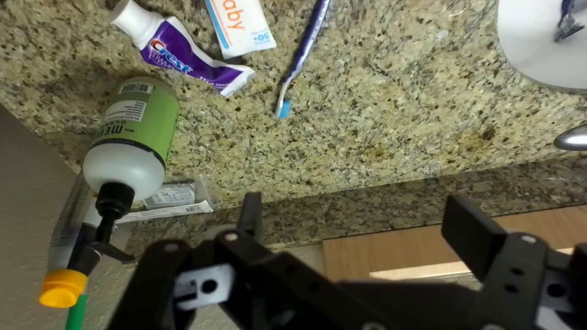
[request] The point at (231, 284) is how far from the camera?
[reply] The distance from the camera to the point at (231, 284) is 4.4 inches.
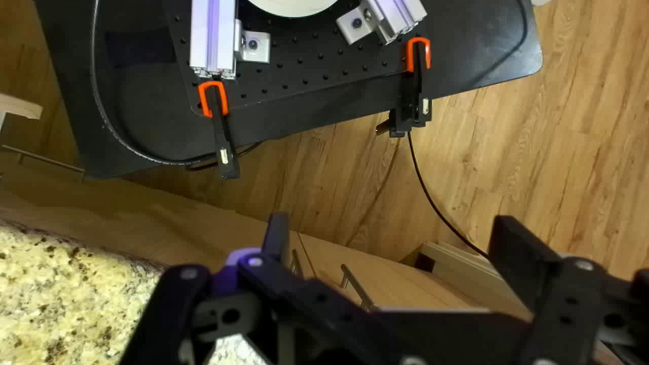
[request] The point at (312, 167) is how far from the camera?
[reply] The distance from the camera to the point at (312, 167) is 47.9 inches.
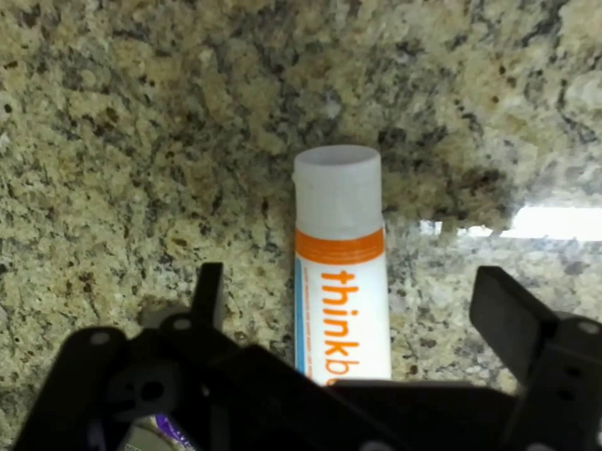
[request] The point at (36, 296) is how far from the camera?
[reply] The distance from the camera to the point at (36, 296) is 10.1 inches.
